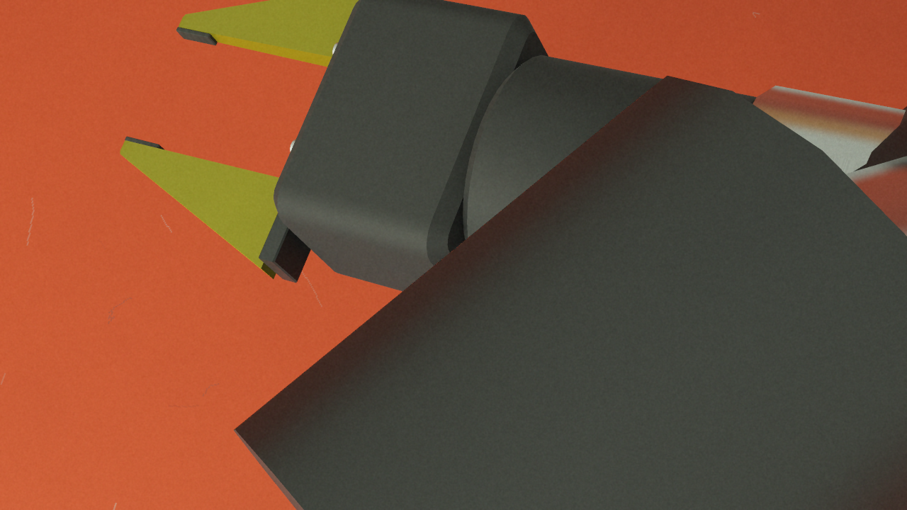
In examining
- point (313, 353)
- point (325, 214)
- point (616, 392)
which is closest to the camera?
point (616, 392)

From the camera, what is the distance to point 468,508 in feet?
0.83

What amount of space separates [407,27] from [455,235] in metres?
0.07

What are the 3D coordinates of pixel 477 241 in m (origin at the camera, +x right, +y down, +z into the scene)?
(0.005, -0.003, 0.291)

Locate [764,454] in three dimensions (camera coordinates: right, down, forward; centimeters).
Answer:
(5.3, 3.4, 26.0)

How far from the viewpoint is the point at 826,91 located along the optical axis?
689 millimetres

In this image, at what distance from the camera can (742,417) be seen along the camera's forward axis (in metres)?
0.26

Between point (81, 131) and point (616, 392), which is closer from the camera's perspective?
point (616, 392)

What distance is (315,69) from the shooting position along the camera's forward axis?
69.0 cm

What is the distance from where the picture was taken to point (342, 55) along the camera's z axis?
45.8 cm

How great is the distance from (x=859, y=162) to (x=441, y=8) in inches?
5.41

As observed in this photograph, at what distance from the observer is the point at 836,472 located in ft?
0.87

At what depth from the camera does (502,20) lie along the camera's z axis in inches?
17.51

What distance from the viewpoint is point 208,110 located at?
684mm

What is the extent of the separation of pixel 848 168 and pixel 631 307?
142 mm

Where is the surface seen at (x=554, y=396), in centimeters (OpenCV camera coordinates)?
(1.7, 2.4, 25.7)

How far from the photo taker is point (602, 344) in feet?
0.85

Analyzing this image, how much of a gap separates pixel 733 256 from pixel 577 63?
186 millimetres

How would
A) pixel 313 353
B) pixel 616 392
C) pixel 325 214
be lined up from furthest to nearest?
1. pixel 313 353
2. pixel 325 214
3. pixel 616 392

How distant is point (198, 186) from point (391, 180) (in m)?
0.08

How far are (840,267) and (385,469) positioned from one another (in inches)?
3.40

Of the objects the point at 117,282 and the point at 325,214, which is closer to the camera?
the point at 325,214
